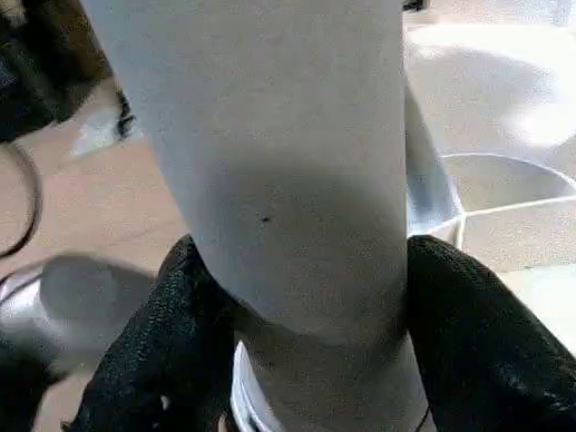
the spot at pixel <300, 229> camera distance (cm) ... 7.5
distance from camera to the spot at pixel <289, 135> (cm) ... 6.5
measured distance the spot at pixel <262, 113> to the spot at pixel <485, 418> (cm) ... 5.9
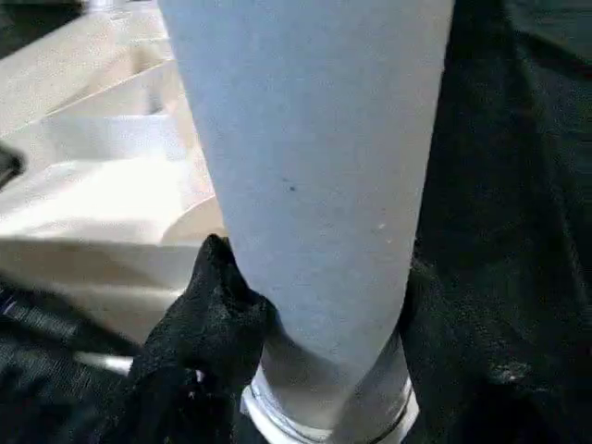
the spot at pixel <572, 376> camera distance (cm) ... 17.8
distance from camera to the spot at pixel <561, 326> (cm) ... 19.8
measured distance the spot at pixel <561, 326> to the spot at pixel <572, 376> (cm) ... 2.9
